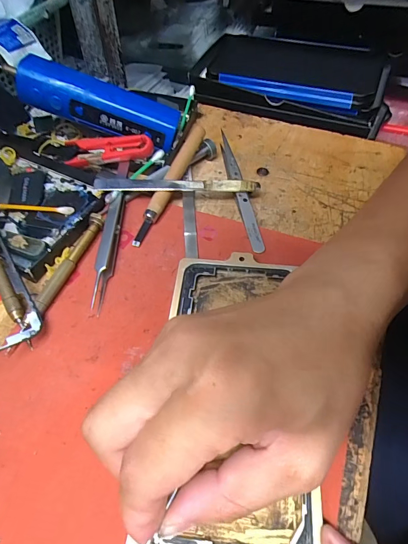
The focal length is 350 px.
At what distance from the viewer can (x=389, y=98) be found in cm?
41.8

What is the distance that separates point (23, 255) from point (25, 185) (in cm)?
7.4

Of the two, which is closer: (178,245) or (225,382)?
(225,382)

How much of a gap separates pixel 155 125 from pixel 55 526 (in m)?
0.28

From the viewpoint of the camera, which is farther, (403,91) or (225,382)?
(403,91)

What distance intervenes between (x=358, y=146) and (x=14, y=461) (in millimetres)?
357

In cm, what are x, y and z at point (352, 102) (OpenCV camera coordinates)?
(14.2, -16.2, 33.9)

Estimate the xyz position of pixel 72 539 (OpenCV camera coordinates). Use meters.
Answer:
(-0.060, 0.121, 0.161)

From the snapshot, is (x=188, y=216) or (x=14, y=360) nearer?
(x=14, y=360)

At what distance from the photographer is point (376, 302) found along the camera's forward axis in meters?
0.17

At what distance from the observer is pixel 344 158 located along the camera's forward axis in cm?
32.4

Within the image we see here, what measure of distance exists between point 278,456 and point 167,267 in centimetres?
14.4

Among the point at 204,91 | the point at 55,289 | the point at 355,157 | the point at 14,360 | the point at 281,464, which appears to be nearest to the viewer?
the point at 281,464

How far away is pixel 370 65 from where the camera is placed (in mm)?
379

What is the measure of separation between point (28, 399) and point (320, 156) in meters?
0.30

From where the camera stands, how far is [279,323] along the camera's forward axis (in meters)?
0.15

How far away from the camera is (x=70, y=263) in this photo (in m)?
0.24

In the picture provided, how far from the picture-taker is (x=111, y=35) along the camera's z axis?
0.33m

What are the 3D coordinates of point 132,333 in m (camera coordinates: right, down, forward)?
(-0.044, 0.038, 0.220)

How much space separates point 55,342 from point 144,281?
67 millimetres

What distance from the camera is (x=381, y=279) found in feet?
0.56

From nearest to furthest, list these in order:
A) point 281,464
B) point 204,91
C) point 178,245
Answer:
point 281,464
point 178,245
point 204,91

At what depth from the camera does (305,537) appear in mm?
155
